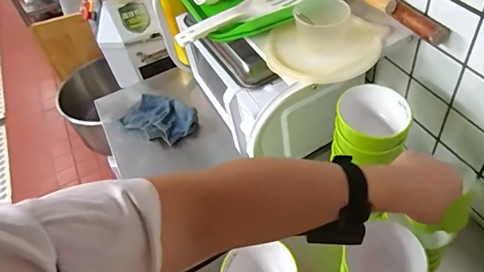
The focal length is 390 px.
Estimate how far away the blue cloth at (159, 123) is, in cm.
105.3
